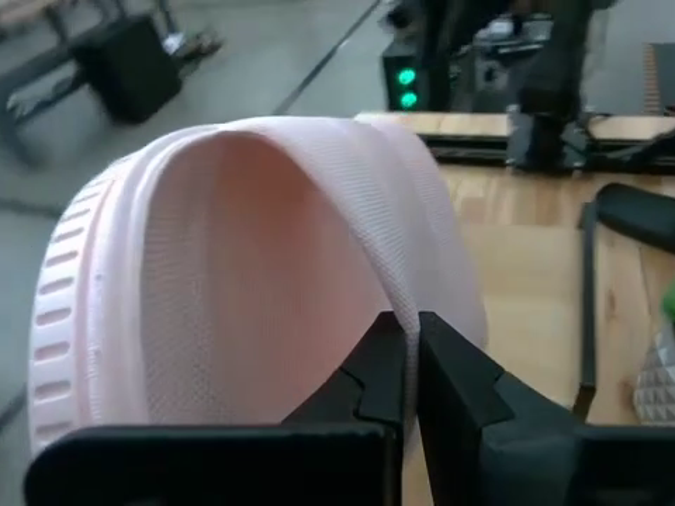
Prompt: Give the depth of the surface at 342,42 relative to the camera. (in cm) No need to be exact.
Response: I'd say 395 cm.

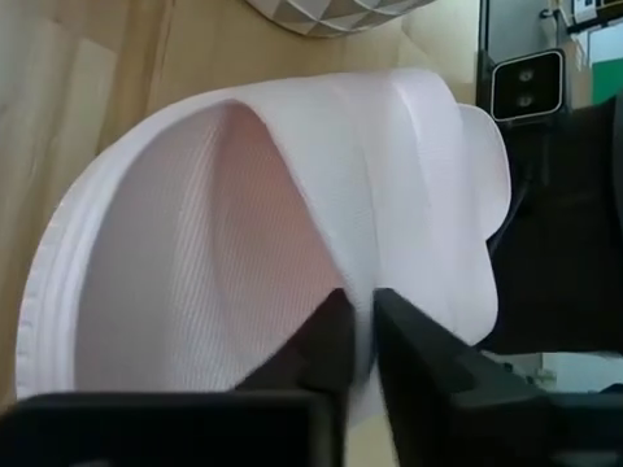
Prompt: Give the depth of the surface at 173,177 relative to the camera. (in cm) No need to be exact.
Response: I'd say 12 cm.

